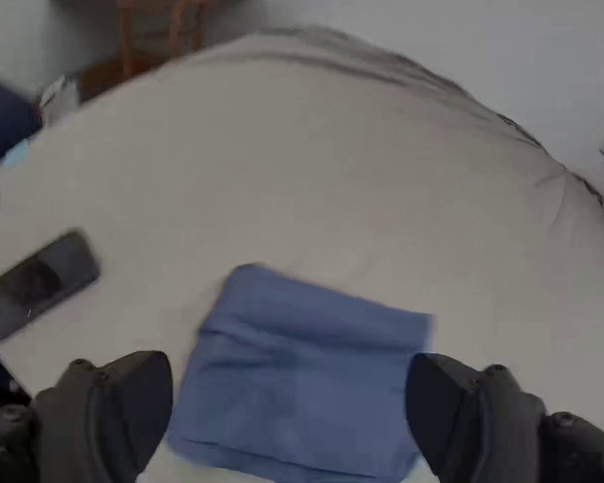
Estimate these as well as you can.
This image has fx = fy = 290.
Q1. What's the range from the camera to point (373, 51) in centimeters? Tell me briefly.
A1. Point (373, 51) sits about 103.0 centimeters away.

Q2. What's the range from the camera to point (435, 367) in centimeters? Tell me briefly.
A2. Point (435, 367) sits about 8.9 centimeters away.

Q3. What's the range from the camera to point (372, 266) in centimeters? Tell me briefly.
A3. Point (372, 266) sits about 37.7 centimeters away.

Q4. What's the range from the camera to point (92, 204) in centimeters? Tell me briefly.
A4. Point (92, 204) sits about 31.9 centimeters away.

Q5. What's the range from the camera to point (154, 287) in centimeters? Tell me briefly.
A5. Point (154, 287) sits about 28.6 centimeters away.

